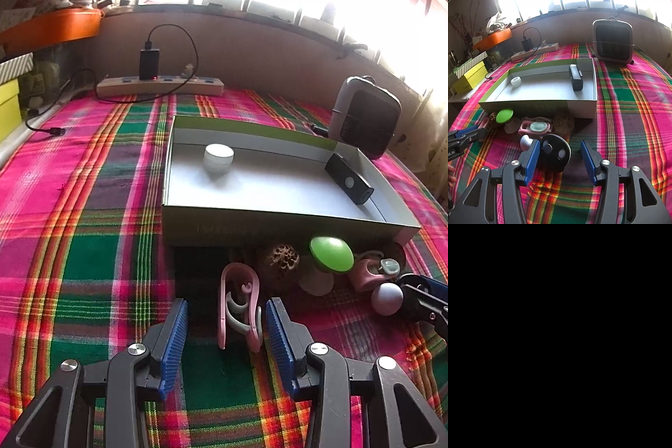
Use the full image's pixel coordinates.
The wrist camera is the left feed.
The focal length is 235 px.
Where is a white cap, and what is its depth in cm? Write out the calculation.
Location: (218, 160)
Edge pixels: (204, 156), (232, 161)
Apparent span = sqrt((232 - 204)^2 + (161 - 156)^2) = 28 px
Real span ≈ 2.6 cm
Distance = focal length * real span / apparent span = 235 * 2.6 / 28 = 21.8 cm
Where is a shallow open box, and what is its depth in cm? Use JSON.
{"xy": [276, 224], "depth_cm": 14.7}
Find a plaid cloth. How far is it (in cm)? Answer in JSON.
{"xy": [48, 260], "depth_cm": 12.7}
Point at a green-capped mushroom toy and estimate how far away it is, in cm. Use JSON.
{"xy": [331, 254], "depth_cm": 13.6}
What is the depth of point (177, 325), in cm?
9.4
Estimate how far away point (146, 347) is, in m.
0.08
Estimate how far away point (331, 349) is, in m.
0.07
